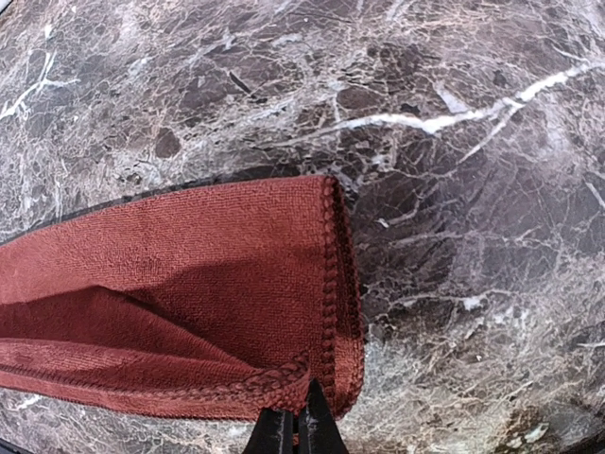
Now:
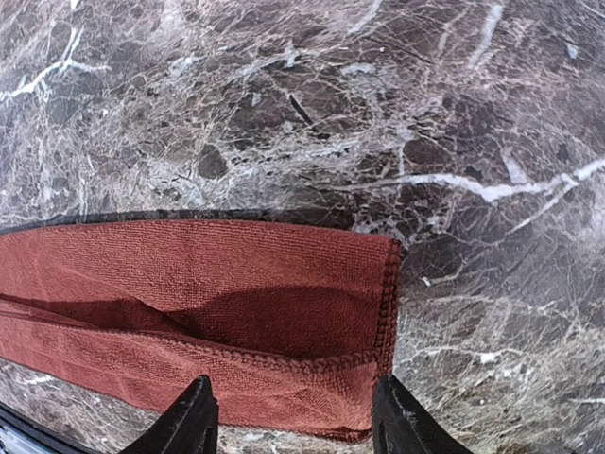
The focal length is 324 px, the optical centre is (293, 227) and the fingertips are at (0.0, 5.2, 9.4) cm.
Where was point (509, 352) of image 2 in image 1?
[494, 293]
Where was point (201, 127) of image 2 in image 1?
[156, 114]
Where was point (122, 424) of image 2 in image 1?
[108, 436]
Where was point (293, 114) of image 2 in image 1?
[233, 87]
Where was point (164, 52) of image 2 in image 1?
[124, 58]
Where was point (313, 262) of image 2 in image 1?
[251, 210]
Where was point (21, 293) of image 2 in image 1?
[5, 302]
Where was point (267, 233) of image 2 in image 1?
[209, 193]
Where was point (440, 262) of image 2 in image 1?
[393, 201]
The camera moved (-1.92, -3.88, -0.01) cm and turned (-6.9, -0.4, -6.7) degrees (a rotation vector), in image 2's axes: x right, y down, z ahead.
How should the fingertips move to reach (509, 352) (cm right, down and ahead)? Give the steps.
In image 1: (494, 293)
Lens distortion: too large to triangulate
Depth by eye ≈ 13.6 cm
Right of the camera ≈ 11.3 cm
Down from the camera ≈ 6.5 cm
Offset = (right, down, depth) − fingertips = (11.3, 6.5, 13.6) − (0.0, 5.2, 9.4) = (11.3, 1.3, 4.2) cm
Would the fingertips close on that exact spot? no
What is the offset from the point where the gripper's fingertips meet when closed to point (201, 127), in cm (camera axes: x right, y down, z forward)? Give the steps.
In image 1: (156, 114)
Lens distortion: too large to triangulate
Depth by eye ≈ 14.8 cm
Right of the camera ≈ -4.5 cm
Down from the camera ≈ -4.9 cm
Offset = (right, down, depth) − fingertips = (-4.5, -4.9, 14.8) − (0.0, 5.2, 9.4) = (-4.5, -10.1, 5.4) cm
Would the fingertips close on that exact spot? no
